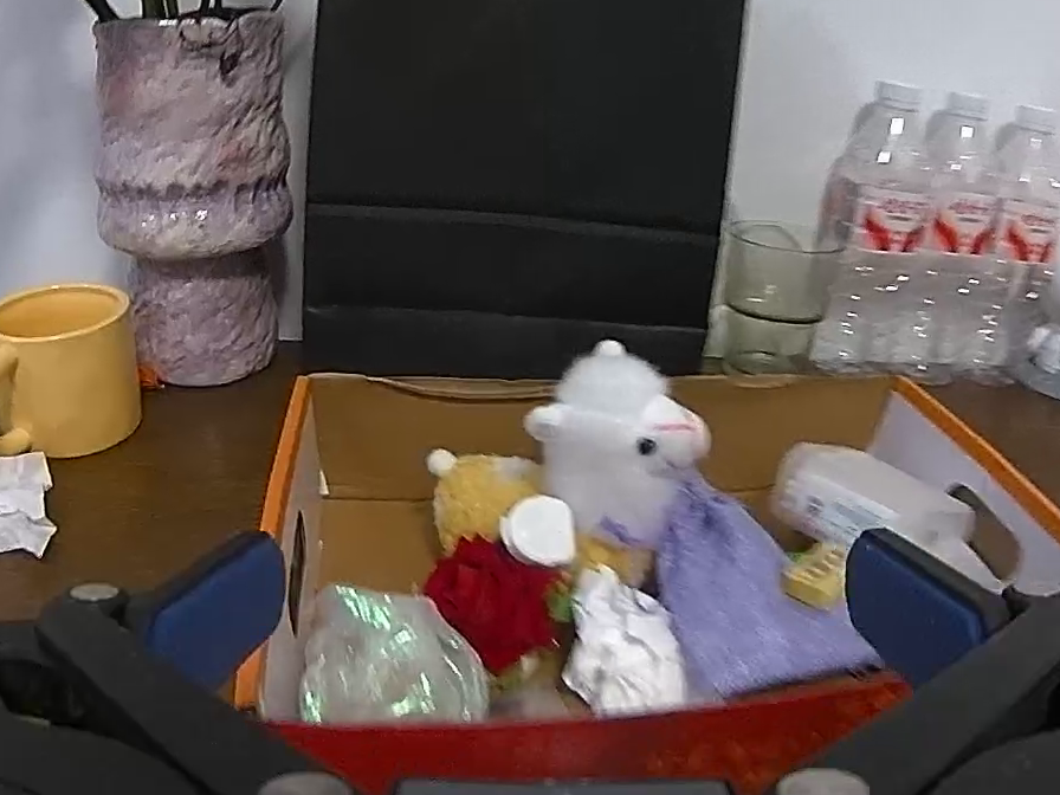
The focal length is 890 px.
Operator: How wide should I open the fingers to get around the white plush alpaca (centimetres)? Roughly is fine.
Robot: 6 centimeters
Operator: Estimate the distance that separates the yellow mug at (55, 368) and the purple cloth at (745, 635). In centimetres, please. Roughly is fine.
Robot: 38 centimeters
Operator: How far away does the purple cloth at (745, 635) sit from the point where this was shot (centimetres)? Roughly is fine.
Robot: 30 centimeters
